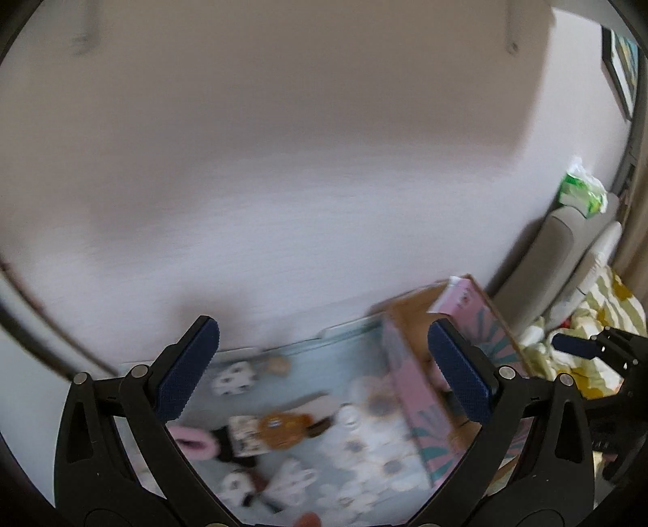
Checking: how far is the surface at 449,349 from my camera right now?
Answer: 8.5 cm
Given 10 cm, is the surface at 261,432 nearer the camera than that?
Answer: No
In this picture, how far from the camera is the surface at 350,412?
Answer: 34.1 cm
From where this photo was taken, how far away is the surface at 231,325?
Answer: 33.0 cm
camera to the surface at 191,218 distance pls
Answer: 20.8 cm
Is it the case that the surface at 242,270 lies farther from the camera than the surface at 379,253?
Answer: No
